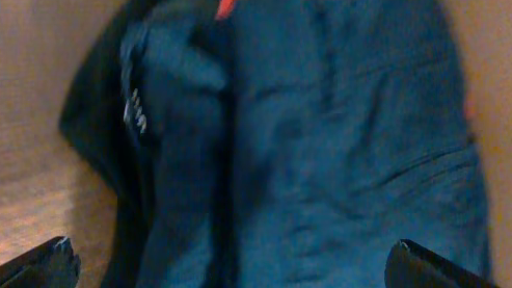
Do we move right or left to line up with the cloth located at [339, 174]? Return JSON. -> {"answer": "right"}
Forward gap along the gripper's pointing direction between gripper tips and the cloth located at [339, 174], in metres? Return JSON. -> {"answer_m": 0.057}
